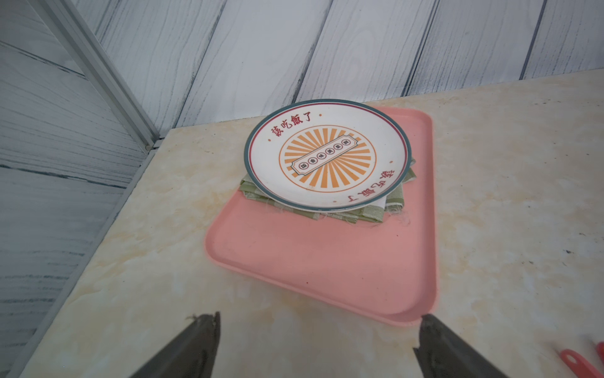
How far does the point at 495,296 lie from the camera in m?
0.17

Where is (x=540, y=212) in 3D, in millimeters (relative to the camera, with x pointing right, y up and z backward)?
(236, -12, -214)

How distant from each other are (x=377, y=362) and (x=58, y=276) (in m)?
0.38

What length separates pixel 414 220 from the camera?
0.22 m

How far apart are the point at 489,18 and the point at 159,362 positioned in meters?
0.54

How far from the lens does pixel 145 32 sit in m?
0.31

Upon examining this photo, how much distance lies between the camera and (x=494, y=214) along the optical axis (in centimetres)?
21.7

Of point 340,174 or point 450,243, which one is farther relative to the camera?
point 340,174

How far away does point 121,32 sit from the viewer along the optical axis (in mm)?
311

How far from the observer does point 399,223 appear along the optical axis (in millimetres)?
216

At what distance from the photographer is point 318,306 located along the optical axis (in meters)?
0.18

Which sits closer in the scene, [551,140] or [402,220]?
[402,220]

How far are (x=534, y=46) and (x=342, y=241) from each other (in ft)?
1.64

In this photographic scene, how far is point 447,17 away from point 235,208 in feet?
1.40

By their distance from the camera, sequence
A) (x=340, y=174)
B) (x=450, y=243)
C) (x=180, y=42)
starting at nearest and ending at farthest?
(x=450, y=243) → (x=340, y=174) → (x=180, y=42)

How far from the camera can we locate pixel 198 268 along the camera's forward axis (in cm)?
20.7

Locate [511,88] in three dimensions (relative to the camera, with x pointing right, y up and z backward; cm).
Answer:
(35.7, 18.4, -37.3)
